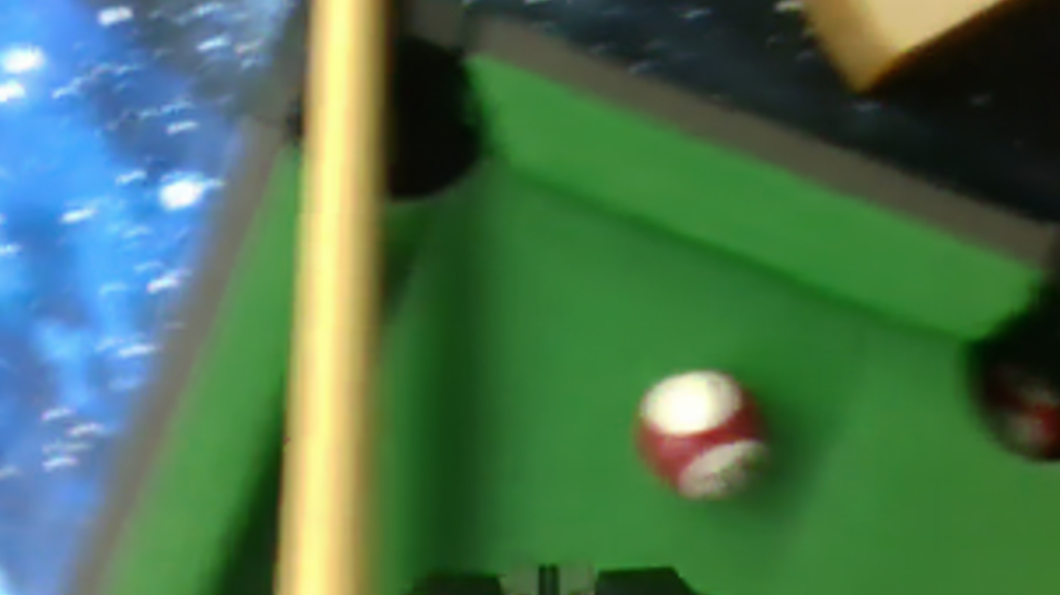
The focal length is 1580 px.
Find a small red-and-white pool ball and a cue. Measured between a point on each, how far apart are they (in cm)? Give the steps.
Small red-and-white pool ball: pixel (701, 435), depth ≈ 30.1 cm
Cue: pixel (330, 484), depth ≈ 29.5 cm
Difference across the image ≈ 7.0 cm
Depth difference = 30.1 − 29.5 = 0.6 cm
Distance = √(difference across the image² + depth difference²) = √(7.0² + 0.6²) = 7.0 cm
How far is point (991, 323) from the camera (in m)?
0.31
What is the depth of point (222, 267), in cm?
31.5
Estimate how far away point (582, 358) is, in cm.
32.6
